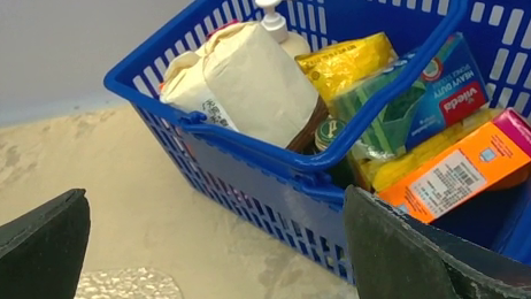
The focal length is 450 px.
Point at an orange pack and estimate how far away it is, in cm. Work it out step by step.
Position in the image: (503, 144)
Edge pixels: (449, 148), (478, 192)
Apparent span = √((478 - 449)² + (192 - 148)²) = 53 px
Actual span ≈ 4.0 cm
Distance from the camera = focal length × actual span / apparent span = 450 × 4.0 / 53 = 34.0 cm
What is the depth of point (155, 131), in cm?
49.2
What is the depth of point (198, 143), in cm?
42.7
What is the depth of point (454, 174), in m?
0.36
